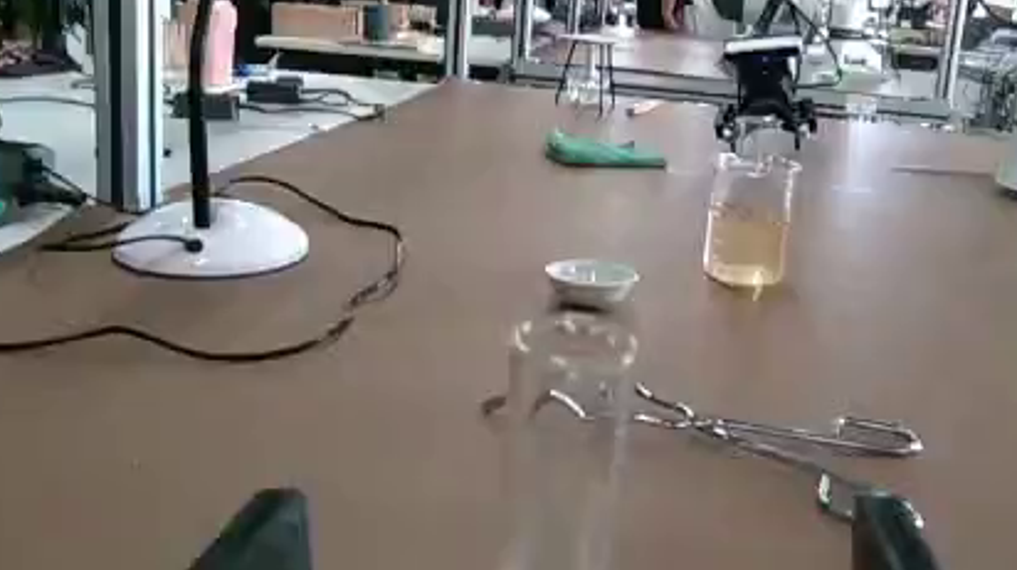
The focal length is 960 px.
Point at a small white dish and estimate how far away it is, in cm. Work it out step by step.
Pixel: (581, 282)
Edge pixels: (551, 285), (633, 285)
Size in pixels = 633 - 551 = 82 px
Real size: about 5.8 cm
Distance = focal length * real size / size in pixels = 960 * 5.8 / 82 = 67.9 cm
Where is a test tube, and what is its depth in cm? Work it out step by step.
Pixel: (571, 366)
Edge pixels: (506, 541), (607, 550)
Size in pixels = sqrt((607 - 506)^2 + (550 - 541)^2) = 101 px
Real size: about 1.6 cm
Distance = focal length * real size / size in pixels = 960 * 1.6 / 101 = 15.2 cm
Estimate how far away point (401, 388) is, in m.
0.531
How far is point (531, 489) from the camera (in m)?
0.151
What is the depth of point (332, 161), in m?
1.114
